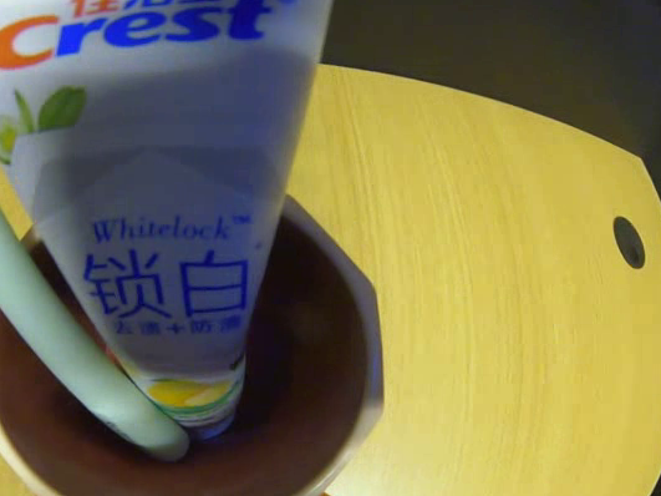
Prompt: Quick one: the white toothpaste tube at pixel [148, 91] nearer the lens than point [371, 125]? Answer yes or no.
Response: Yes.

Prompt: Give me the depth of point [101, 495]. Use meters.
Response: 0.060 meters.

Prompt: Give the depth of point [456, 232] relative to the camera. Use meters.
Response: 0.258 meters.

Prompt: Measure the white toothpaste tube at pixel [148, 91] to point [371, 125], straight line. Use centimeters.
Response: 26.3 centimeters.

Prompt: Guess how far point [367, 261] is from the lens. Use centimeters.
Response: 23.2 centimeters.

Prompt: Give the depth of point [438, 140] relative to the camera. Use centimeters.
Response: 29.3 centimeters.

